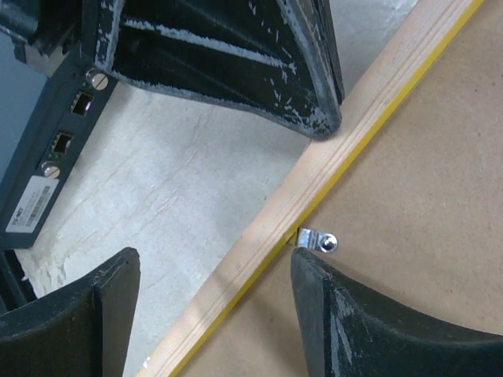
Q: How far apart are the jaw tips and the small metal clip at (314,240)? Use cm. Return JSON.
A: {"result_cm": 3.9}
